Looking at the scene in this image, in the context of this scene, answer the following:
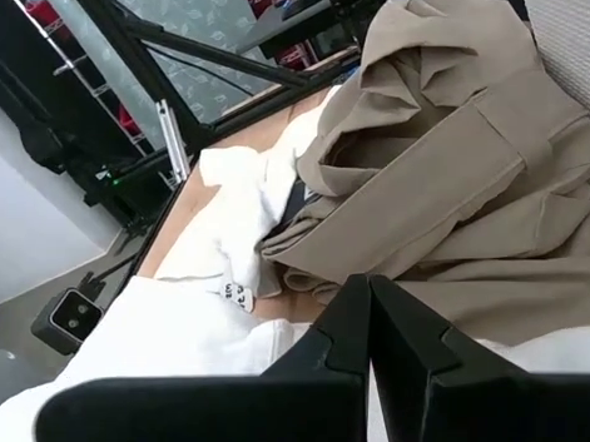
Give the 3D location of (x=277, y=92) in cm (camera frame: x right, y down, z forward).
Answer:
(-2.9, -23.3, 74.0)

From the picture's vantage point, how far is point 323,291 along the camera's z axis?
27.5cm

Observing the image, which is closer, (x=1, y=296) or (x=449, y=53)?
(x=449, y=53)

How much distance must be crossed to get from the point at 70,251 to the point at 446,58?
3442mm

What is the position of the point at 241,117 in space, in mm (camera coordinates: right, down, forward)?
(-97, -192, 763)

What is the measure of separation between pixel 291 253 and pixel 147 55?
598 millimetres

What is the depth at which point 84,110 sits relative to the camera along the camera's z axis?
259.8 cm

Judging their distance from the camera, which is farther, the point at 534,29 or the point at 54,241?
the point at 54,241

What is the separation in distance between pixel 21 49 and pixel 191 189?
2414 millimetres

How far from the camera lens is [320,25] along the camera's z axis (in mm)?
1038

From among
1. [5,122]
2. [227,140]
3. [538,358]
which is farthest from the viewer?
[5,122]

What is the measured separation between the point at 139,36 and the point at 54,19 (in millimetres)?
2045

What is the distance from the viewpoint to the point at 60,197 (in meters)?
3.006

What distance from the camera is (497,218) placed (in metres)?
0.218

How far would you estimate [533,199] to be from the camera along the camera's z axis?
0.699 feet

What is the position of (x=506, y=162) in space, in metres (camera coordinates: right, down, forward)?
(0.113, -0.031, 0.207)

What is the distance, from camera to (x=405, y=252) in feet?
0.742

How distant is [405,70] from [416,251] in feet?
0.361

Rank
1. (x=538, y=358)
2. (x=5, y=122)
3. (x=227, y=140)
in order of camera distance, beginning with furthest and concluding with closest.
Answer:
(x=5, y=122)
(x=227, y=140)
(x=538, y=358)

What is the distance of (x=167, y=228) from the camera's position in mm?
569

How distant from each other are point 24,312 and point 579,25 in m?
3.704

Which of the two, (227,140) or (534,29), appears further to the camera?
(227,140)

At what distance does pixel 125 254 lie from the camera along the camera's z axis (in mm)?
2953
